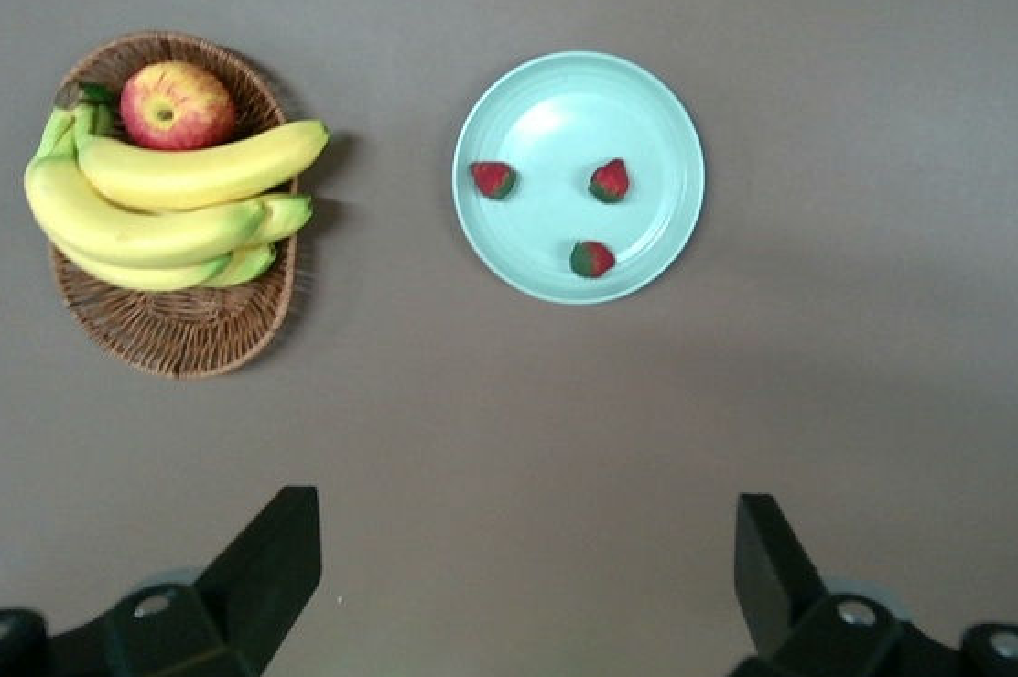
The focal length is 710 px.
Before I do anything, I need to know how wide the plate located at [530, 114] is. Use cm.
about 20.2 cm
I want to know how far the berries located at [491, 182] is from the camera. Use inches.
about 22.1 in
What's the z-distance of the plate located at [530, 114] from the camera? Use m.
about 0.573 m
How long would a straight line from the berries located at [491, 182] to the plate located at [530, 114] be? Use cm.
about 6.4 cm
